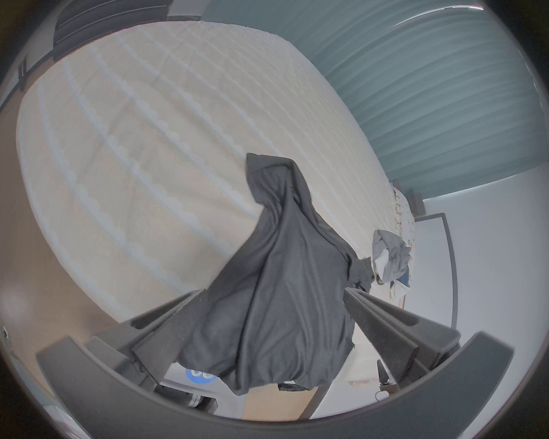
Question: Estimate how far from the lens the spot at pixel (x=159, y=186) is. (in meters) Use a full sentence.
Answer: The estimated depth of the spot at pixel (x=159, y=186) from the camera is 0.168 meters.

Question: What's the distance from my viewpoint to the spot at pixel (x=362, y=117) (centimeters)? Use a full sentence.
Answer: In this image, the depth of the spot at pixel (x=362, y=117) is roughly 107.5 centimeters.

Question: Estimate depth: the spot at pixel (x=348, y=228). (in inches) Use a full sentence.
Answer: The range from the camera to the spot at pixel (x=348, y=228) is 17.0 inches.

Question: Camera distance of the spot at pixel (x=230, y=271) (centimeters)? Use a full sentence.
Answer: In camera coordinates, the spot at pixel (x=230, y=271) has a depth of 20.1 centimeters.

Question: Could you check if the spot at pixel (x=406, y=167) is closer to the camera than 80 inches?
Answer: Yes.

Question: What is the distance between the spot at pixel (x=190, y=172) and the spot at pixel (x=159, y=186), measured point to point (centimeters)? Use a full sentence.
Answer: The real-world distance between the spot at pixel (x=190, y=172) and the spot at pixel (x=159, y=186) is approximately 4.9 centimeters.

